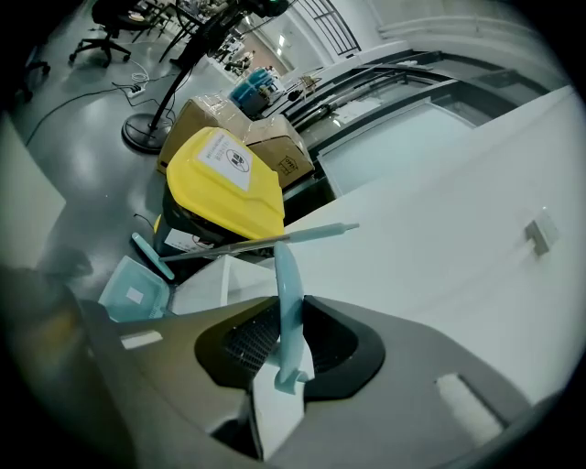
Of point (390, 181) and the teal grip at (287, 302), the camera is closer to the teal grip at (287, 302).
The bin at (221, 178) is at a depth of 291 mm.
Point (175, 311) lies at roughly 390 mm from the camera.
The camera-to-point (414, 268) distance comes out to 232 mm.
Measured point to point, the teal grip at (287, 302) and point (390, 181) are 404 mm apart.
